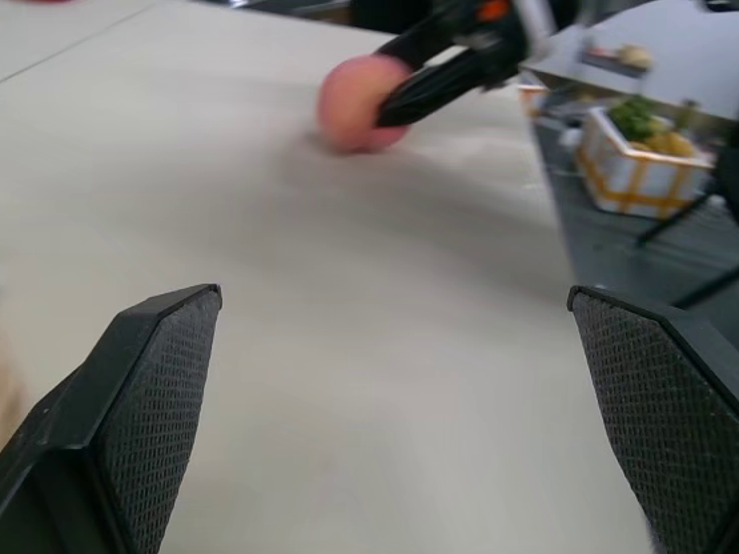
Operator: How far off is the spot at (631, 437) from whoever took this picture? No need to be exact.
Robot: 3 in
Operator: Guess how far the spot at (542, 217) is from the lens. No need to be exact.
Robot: 12 in
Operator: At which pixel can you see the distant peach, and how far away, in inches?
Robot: (358, 103), 13 in
